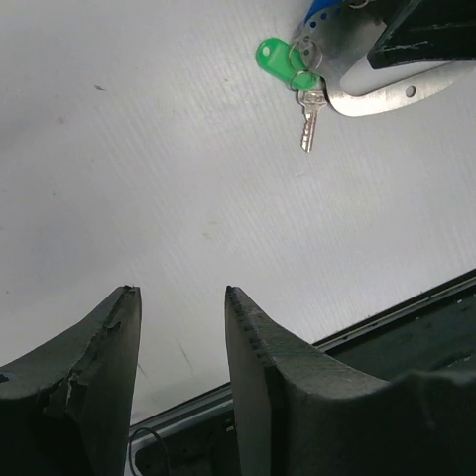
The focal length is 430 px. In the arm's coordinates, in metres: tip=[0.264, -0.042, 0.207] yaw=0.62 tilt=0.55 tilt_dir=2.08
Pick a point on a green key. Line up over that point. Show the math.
Green key: at (275, 50)
Spot straight below the gripper: (168, 185)
Offset right in the picture ≈ 0.075 m
Offset up in the picture ≈ 0.095 m
Picture right, in the arm's axes = (cos(yaw), sin(yaw)) = (cos(0.62), sin(0.62)) = (0.814, 0.581)
Picture up, in the arm's axes = (-sin(yaw), cos(yaw)) = (-0.581, 0.814)
Move = offset right * picture right + offset up * picture up = 0.075 * (0.814, 0.581) + 0.095 * (-0.581, 0.814) = (0.006, 0.121) m
New position = tip + move = (0.264, -0.042) + (0.006, 0.121) = (0.270, 0.079) m
Length of the move = sqrt(0.006^2 + 0.121^2) = 0.121 m
Lined up to begin with (within 0.02 m)? 0.121 >= 0.02, so no
